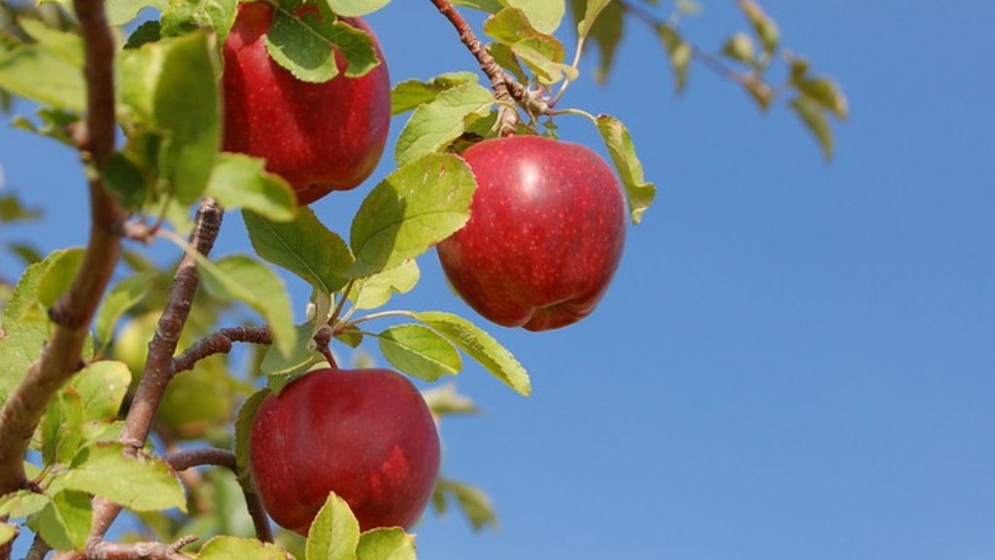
I'm curious how wide the sunlit leaf seen at column 411, row 212 is. 1.3 inches or so.
For a two-finger grasp, how wide is the thin twig seen at column 162, row 351? It measures about 0.4 inches.
depth of the sunlit leaf seen at column 411, row 212 That's 29.6 inches.
how wide would u say the red apple seen at column 537, row 232 is Around 2.8 inches across.
